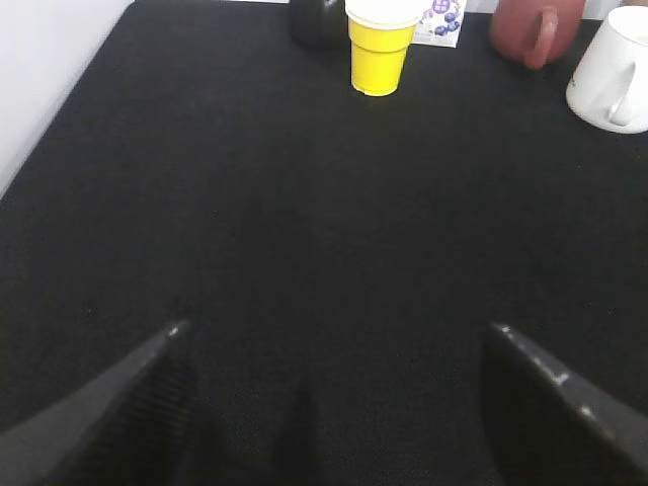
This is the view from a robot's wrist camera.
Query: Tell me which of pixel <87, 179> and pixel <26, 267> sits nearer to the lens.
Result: pixel <26, 267>
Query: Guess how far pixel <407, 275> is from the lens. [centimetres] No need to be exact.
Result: 33
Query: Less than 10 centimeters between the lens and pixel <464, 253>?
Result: No.
